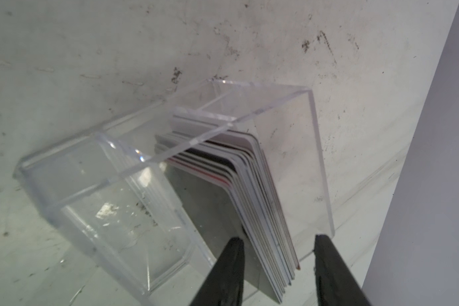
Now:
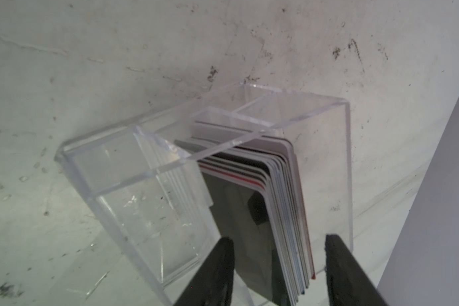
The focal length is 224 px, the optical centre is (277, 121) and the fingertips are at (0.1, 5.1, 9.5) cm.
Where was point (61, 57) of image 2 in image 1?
[4, 69]
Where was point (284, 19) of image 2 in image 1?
[248, 14]
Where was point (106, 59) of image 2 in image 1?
[56, 67]
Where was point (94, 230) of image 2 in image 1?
[63, 246]
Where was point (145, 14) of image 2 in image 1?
[95, 17]
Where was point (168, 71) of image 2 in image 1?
[127, 76]
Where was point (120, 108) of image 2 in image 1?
[78, 117]
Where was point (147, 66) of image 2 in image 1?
[104, 72]
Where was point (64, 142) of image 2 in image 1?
[22, 158]
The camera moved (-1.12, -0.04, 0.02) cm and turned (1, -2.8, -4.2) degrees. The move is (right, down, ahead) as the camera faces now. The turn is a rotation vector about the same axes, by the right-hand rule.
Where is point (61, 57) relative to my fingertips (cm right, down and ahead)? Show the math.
In image 1: (4, 69)
Lens distortion: small
Corrected for the turn = (4, 69) rotated by (-1, 2.8, 4.2) degrees = (35, 58)
Parallax in x = 35 - 61 = -26 px
Pixels from centre = 35 - 277 = -242 px
Depth = (focal length · move right - pixels from centre · move ahead) / parallax = (224 · (-1.12) - (-242) · 0.02) / (-26) = (-250.88 - (-4.84)) / (-26) = -246.04 / (-26) = 9.5 cm
Right of the camera ≈ -9.1 cm
Down from the camera ≈ -2.5 cm
Offset = (right, down, depth) - fingertips = (-9.1, -2.5, 9.5) - (0.1, 5.1, 9.5) = (-9.2, -7.6, 0.0) cm
Is that point where the fingertips would close? no
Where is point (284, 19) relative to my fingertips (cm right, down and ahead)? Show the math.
In image 1: (248, 14)
Lens distortion: small
Corrected for the turn = (248, 14) rotated by (-1, 2.8, 4.2) degrees = (267, 18)
Parallax in x = 267 - 284 = -17 px
Pixels from centre = 267 - 277 = -10 px
Depth = (focal length · move right - pixels from centre · move ahead) / parallax = (224 · (-1.12) - (-10) · 0.02) / (-17) = (-250.88 - (-0.2)) / (-17) = -250.68 / (-17) = 14.7 cm
Right of the camera ≈ 0.5 cm
Down from the camera ≈ -6.3 cm
Offset = (right, down, depth) - fingertips = (0.5, -6.3, 14.7) - (0.1, 5.1, 9.5) = (0.4, -11.4, 5.2) cm
Is that point where the fingertips would close? no
